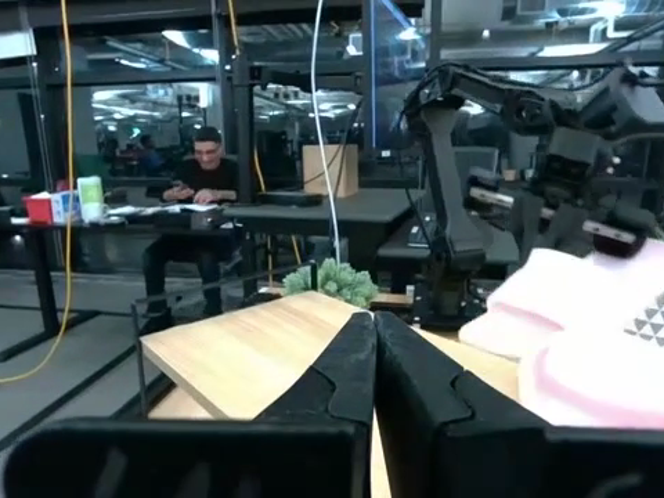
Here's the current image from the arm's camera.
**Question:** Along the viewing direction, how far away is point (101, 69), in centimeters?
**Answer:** 389.5 cm

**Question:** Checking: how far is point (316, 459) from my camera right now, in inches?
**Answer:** 1.3 in

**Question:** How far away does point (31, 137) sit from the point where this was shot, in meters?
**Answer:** 4.005 m

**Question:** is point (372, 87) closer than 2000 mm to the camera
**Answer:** Yes

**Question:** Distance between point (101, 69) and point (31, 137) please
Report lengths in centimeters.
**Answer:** 90.4 cm

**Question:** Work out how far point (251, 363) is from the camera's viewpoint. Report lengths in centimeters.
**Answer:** 33.7 cm

